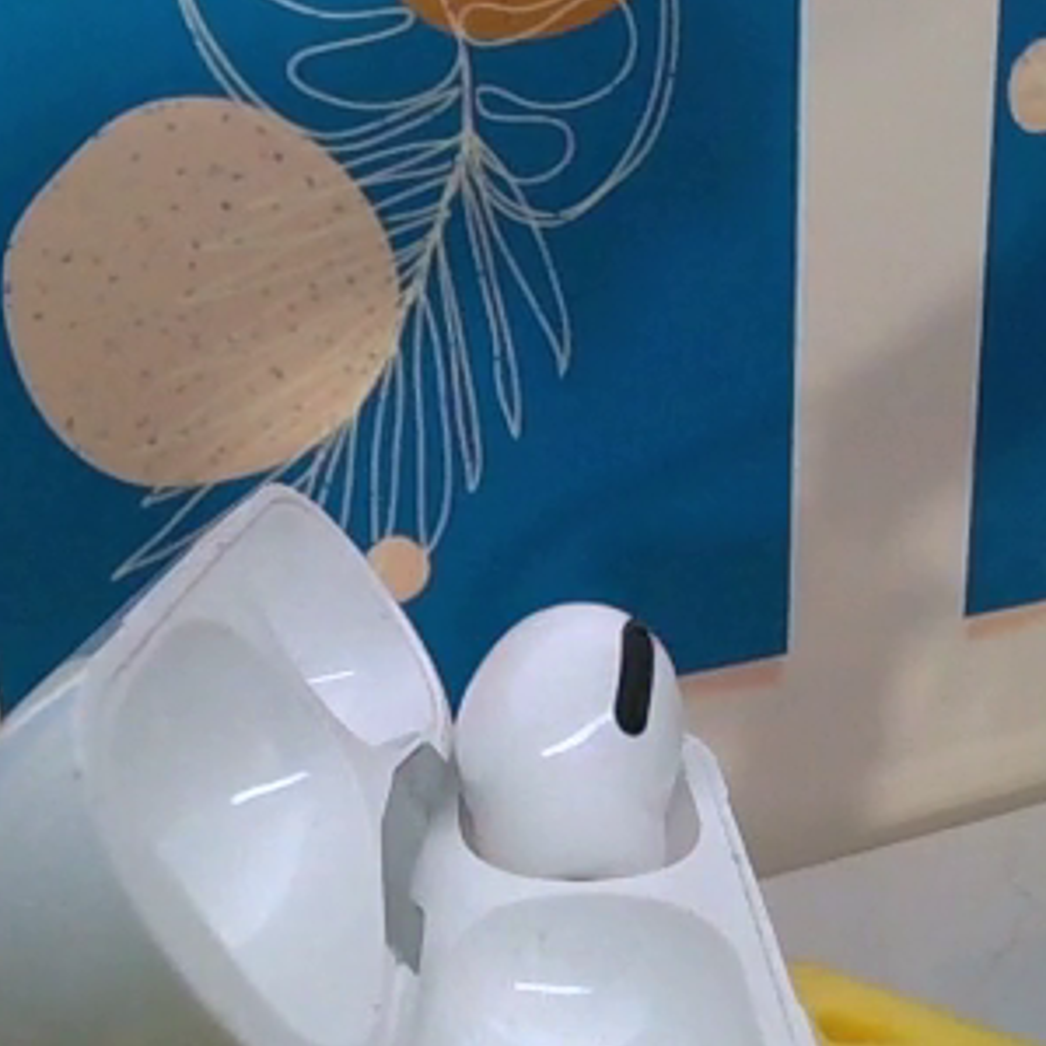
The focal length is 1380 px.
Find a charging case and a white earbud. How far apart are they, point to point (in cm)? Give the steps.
Charging case: at (225, 928), depth ≈ 5.3 cm
White earbud: at (568, 729), depth ≈ 8.3 cm
Gap in the image plane ≈ 1.4 cm
Depth gap = 8.3 - 5.3 = 3.0 cm
Distance = √(gap in the image plane² + depth gap²) = √(1.4² + 3.0²) = 3.3 cm
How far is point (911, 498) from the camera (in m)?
0.797
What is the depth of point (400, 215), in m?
0.633
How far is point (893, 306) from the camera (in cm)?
75.6
